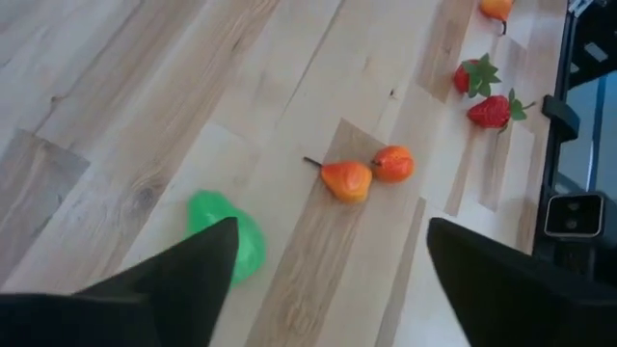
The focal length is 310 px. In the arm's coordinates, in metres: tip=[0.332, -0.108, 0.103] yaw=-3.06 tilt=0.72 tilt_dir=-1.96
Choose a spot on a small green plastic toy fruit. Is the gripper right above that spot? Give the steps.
Small green plastic toy fruit: at (251, 245)
Spot straight below the gripper: (265, 247)
Gap right in the image ≈ -0.013 m
Gap up in the image ≈ 0.001 m
Image right, in the arm's axes = (cos(yaw), sin(yaw)) = (cos(-3.06), sin(-3.06)) = (-0.997, -0.082)
Image up, in the arm's axes = (-sin(yaw), cos(yaw)) = (0.082, -0.997)
Move = gap right · image right + gap up · image up = -0.013 · (-0.997, -0.082) + 0.001 · (0.082, -0.997) = (0.013, 0.000) m
Goal = tip + move = (0.332, -0.108) + (0.013, 0.000) = (0.345, -0.108) m
Length of the move = √(0.013² + 0.000²) = 0.013 m
Lined up (within 0.02 m)? 0.013 < 0.02, so yes
